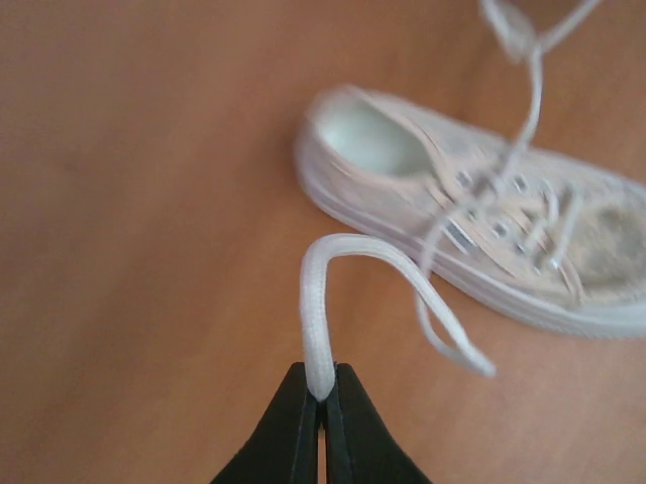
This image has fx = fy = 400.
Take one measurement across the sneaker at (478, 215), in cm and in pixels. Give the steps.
True span ≈ 9.0 cm
Edge pixels: (454, 284), (505, 141)
Span in the image = √((505 − 454)² + (284 − 141)²) = 152 px
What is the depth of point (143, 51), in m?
0.325
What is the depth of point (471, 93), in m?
0.282
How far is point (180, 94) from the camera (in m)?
0.315
